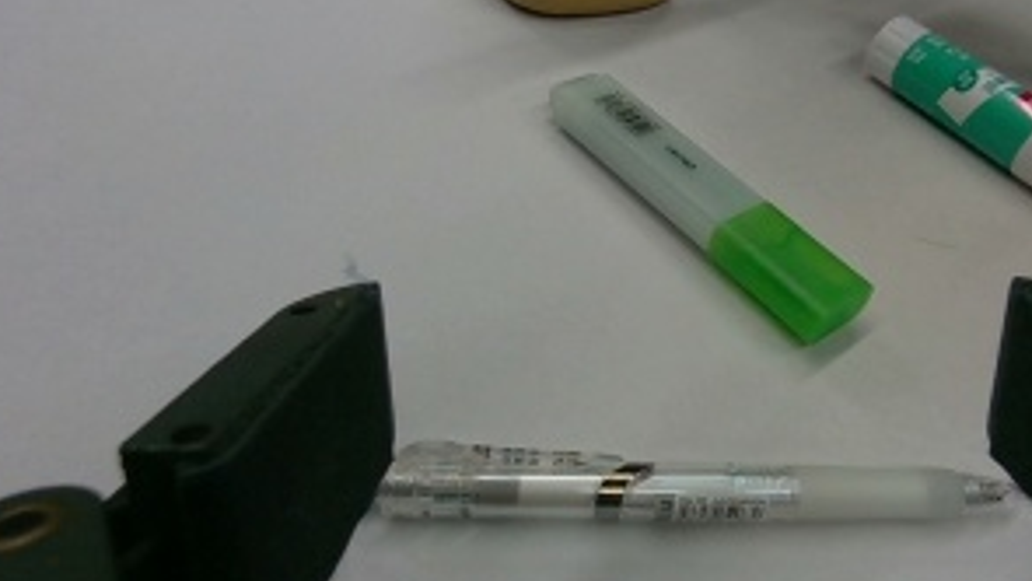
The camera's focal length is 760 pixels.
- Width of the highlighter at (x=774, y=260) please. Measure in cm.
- ~2.2 centimetres
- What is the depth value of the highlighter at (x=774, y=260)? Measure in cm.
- ~20.2 centimetres
